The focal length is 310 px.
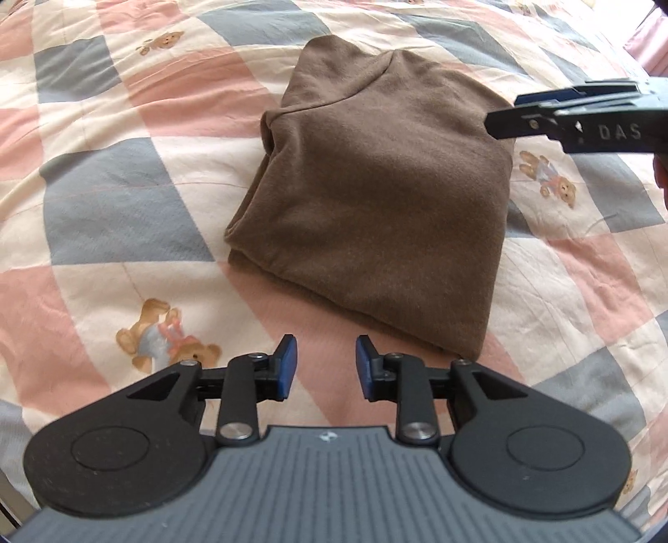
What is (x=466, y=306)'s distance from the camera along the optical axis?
186 mm

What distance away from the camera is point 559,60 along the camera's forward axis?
1.195 feet

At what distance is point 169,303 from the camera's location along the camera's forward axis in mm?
192

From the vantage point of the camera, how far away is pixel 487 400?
0.07 meters

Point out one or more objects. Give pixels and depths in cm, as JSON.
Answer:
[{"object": "brown garment", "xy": [376, 196], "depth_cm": 18.8}]

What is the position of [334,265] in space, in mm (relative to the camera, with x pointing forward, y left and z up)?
(191, -4, 1)

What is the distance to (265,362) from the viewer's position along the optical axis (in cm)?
10.1

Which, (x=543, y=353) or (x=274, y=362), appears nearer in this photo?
(x=274, y=362)

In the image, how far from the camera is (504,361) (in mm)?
187

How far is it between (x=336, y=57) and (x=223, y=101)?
113mm

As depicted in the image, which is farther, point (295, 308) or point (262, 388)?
point (295, 308)

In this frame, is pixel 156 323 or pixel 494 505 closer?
pixel 494 505

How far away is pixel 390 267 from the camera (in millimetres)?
189

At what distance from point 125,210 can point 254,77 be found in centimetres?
18.1

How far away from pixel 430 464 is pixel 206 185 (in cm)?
22.8

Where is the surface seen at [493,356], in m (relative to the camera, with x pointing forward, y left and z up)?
(0.187, -0.113, -0.062)

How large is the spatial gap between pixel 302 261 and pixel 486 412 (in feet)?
0.48

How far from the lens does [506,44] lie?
0.34 meters
